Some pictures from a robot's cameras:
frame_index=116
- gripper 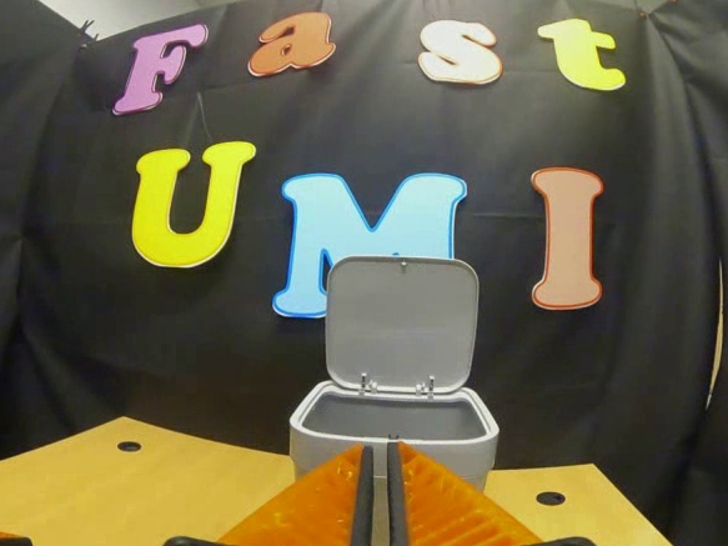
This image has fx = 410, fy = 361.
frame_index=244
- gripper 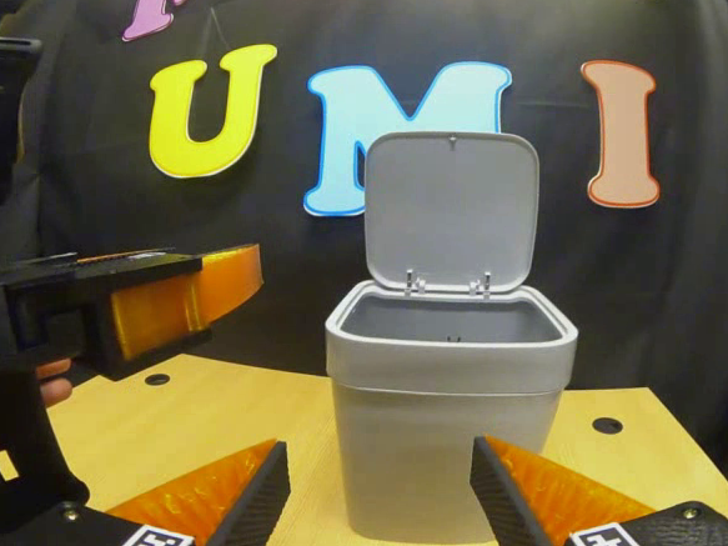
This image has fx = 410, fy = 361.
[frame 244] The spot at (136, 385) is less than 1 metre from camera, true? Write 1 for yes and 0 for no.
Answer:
1
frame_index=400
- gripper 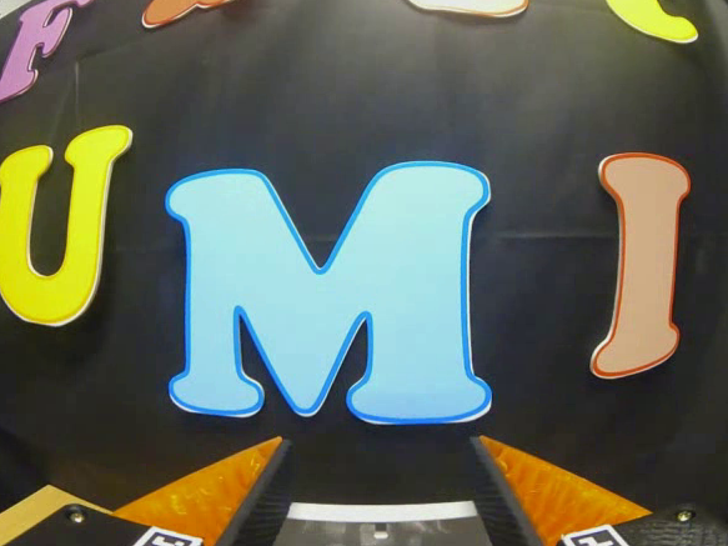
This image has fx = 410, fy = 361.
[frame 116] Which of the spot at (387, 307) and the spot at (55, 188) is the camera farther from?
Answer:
The spot at (55, 188)
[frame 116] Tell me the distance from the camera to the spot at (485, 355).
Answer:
Approx. 0.703 metres
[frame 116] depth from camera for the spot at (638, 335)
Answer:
Approx. 0.655 metres
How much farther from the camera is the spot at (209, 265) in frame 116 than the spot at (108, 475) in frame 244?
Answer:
0.394 metres
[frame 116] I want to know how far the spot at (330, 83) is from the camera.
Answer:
Approx. 0.777 metres
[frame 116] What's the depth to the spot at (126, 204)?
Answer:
Approx. 0.806 metres
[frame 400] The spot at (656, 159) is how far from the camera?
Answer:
Approx. 0.363 metres
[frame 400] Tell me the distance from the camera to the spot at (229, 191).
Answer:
Approx. 0.392 metres
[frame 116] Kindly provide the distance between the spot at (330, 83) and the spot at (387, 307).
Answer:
Approx. 0.601 metres
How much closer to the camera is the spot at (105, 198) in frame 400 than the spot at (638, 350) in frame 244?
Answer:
0.212 metres
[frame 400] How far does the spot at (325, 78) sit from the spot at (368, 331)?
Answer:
Approx. 0.319 metres
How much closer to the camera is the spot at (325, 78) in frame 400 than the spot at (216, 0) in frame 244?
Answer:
0.261 metres
